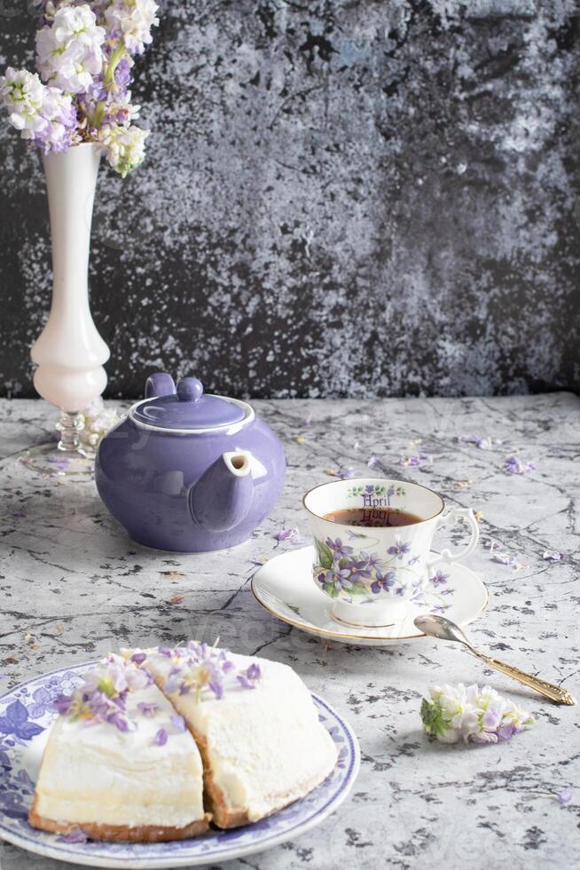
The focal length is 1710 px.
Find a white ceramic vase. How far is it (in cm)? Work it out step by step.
Location: (70, 297)
Edge pixels: (62, 465), (75, 146)
Size in the image = √((75 − 62)² + (465 − 146)²) = 319 px
Real size ≈ 25.0 cm
Depth = focal length × real size / size in the image = 1710 × 25.0 / 319 = 134.0 cm
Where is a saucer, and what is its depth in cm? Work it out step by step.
Location: (316, 605)
Edge pixels: (254, 593), (484, 607)
Size in the image = √((484 − 254)² + (607 − 593)²) = 230 px
Real size ≈ 14.1 cm
Depth = focal length × real size / size in the image = 1710 × 14.1 / 230 = 104.8 cm
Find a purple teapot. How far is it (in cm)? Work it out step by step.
Location: (189, 468)
Edge pixels: (97, 457), (283, 480)
Size in the image = √((283 − 97)² + (480 − 457)²) = 187 px
Real size ≈ 12.4 cm
Depth = focal length × real size / size in the image = 1710 × 12.4 / 187 = 113.4 cm
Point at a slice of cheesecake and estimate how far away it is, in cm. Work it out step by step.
Location: (245, 728)
Edge pixels: (163, 646), (301, 795)
Size in the image = √((301 − 163)² + (795 − 646)²) = 203 px
Real size ≈ 10.0 cm
Depth = focal length × real size / size in the image = 1710 × 10.0 / 203 = 84.2 cm
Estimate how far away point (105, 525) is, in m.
1.209
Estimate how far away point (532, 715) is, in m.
0.940
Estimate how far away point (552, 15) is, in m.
1.527
